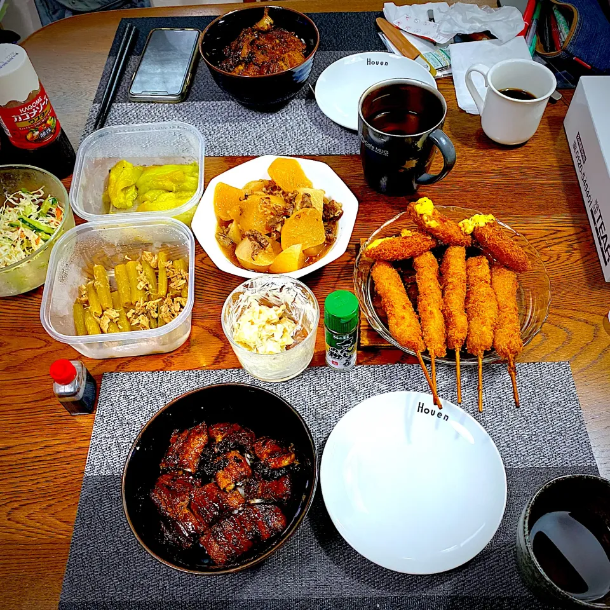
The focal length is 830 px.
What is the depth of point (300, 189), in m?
0.864
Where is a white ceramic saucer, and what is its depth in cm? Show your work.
Location: (413, 482)
Opposite edges: (335, 426), (489, 539)
Span in pixels = √((489 − 335)² + (539 − 426)²) = 191 px
True span ≈ 16.3 cm
Depth = focal length × true span ÷ span in pixels = 830 × 16.3 ÷ 191 = 70.8 cm
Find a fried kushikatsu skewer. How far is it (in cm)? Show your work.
Location: (480, 313)
Opposite edges: (478, 256), (481, 410)
Span in pixels = √((481 − 478)² + (410 − 256)²) = 154 px
True span ≈ 14.4 cm
Depth = focal length × true span ÷ span in pixels = 830 × 14.4 ÷ 154 = 77.6 cm
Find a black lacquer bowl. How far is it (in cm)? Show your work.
Location: (215, 412)
Opposite edges: (131, 528), (293, 410)
Span in pixels = √((293 − 131)² + (528 − 410)²) = 200 px
True span ≈ 17.2 cm
Depth = focal length × true span ÷ span in pixels = 830 × 17.2 ÷ 200 = 71.4 cm
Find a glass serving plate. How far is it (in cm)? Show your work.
Location: (525, 291)
Opposite edges: (354, 272), (550, 297)
Span in pixels = √((550 − 354)² + (297 − 272)²) = 198 px
True span ≈ 19.2 cm
Depth = focal length × true span ÷ span in pixels = 830 × 19.2 ÷ 198 = 80.5 cm
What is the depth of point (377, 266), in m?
0.809
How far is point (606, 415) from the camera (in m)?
0.762
